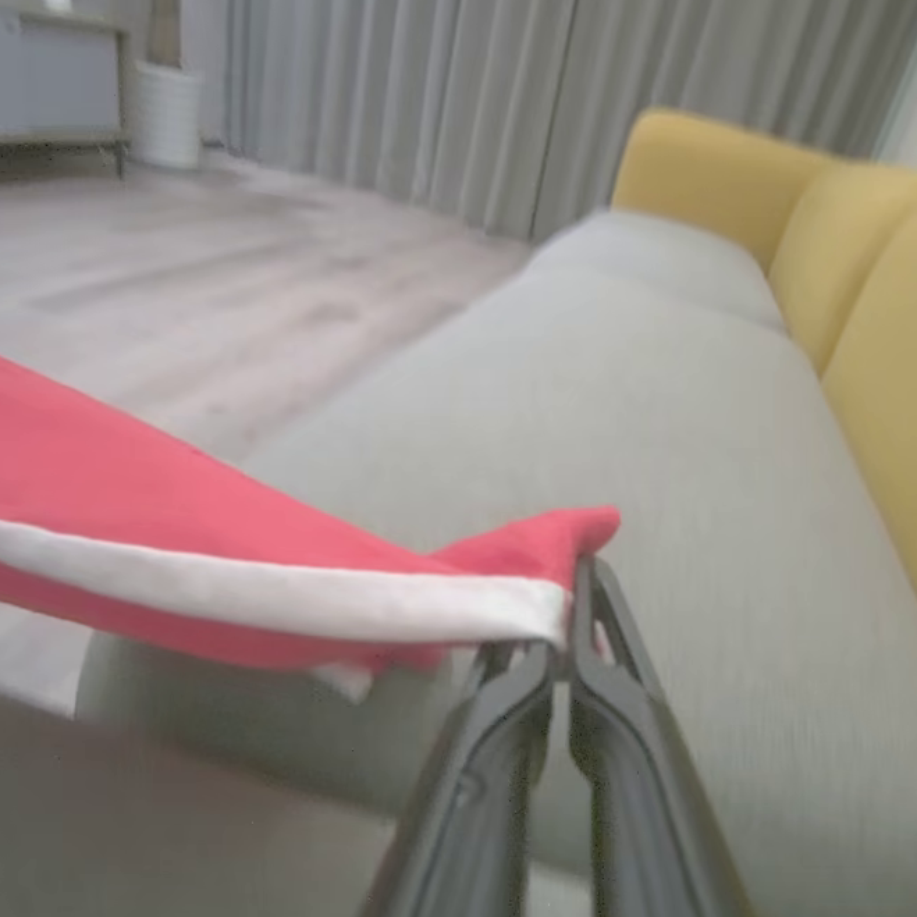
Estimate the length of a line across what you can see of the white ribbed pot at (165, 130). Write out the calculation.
Physical size ≈ 35.7 cm
Opposite edges: (162, 165), (172, 68)
Size in pixels = √((172 − 162)² + (165 − 68)²) = 98 px
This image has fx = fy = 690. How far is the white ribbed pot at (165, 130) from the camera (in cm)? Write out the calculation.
Depth = focal length × physical size / size in pixels = 690 × 35.7 / 98 = 251.4 cm
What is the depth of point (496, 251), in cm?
297.4
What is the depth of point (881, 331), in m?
1.04
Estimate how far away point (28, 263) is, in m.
1.60
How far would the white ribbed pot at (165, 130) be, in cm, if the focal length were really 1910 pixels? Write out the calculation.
Depth = focal length × physical size / size in pixels = 1910 × 35.7 / 98 = 695.8 cm
